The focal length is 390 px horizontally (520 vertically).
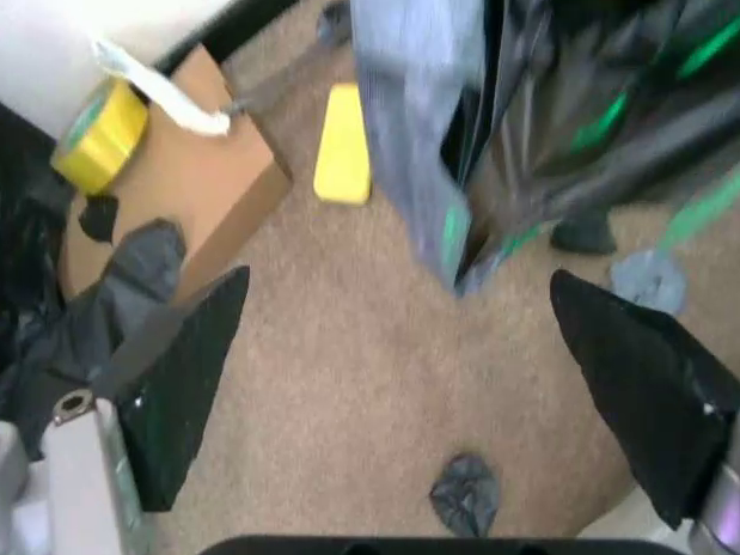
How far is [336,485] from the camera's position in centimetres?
41.2

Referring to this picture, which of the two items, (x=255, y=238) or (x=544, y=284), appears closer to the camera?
(x=544, y=284)

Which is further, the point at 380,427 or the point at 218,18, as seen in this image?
the point at 218,18

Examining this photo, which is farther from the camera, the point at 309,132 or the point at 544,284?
the point at 309,132

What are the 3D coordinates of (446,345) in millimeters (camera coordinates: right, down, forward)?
(83, 55, 418)

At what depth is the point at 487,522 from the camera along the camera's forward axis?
1.208 feet

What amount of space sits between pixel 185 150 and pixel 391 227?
267 millimetres

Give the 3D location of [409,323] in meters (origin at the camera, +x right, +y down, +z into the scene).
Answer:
(0.045, 0.039, 0.432)

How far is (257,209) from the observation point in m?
0.485

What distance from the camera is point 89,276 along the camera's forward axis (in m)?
0.470

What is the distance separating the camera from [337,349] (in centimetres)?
44.4

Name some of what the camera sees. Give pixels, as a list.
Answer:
- bag (525,111)

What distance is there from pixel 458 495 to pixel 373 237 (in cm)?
23.0

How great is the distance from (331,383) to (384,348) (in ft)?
0.219

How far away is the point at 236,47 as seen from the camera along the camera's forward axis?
0.559 m

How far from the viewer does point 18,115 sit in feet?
1.633

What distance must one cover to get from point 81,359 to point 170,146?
213 mm

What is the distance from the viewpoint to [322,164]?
0.476 metres
